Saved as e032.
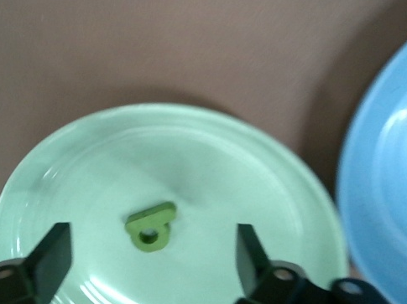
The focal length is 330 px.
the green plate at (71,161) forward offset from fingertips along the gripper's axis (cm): 2.6
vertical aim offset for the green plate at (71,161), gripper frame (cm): 3.8 up
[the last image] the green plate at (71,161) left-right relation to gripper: left
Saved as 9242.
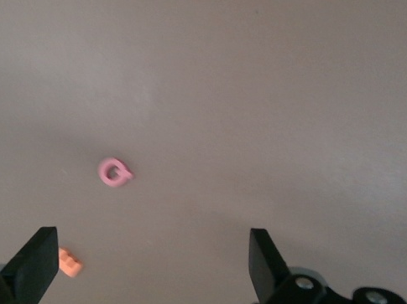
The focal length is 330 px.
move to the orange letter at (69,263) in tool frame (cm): 11.7 to the left, 13.0 down, 22.1 forward
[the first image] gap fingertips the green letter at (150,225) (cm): 2.5
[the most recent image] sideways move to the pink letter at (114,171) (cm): 6.3 to the left
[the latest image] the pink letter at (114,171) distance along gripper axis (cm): 23.4
